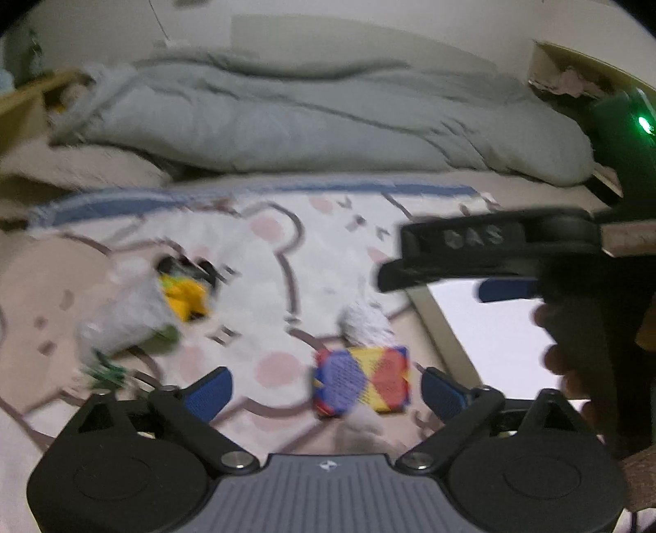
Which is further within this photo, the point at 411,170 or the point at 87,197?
the point at 411,170

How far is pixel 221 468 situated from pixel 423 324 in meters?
0.338

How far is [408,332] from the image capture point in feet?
1.159

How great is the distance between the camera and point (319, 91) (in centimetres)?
65.4

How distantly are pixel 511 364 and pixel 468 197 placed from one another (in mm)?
408

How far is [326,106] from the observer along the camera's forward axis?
630 millimetres

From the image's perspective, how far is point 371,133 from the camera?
25.44 inches

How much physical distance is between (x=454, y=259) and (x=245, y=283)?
1.042 feet

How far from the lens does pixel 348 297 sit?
386mm

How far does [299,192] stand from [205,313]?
27.1 cm

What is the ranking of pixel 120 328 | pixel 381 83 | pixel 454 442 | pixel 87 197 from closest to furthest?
pixel 454 442 → pixel 120 328 → pixel 87 197 → pixel 381 83

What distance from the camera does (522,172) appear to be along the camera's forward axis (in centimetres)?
82.8

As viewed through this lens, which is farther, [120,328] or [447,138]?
[447,138]

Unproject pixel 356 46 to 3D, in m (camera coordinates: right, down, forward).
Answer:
(0.107, -0.940, 0.848)

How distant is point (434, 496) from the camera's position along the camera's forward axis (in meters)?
0.048

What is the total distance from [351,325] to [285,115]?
54.4 cm

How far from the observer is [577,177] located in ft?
2.791

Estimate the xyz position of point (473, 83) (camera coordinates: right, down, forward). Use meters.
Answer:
(0.556, -0.825, 0.853)

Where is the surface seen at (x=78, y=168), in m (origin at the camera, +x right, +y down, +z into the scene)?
(-0.467, -0.248, 0.393)

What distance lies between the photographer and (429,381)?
0.132 meters

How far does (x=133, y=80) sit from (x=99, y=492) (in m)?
0.731

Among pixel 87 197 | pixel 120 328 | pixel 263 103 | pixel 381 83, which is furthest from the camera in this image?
pixel 381 83

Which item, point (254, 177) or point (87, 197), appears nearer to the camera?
point (87, 197)
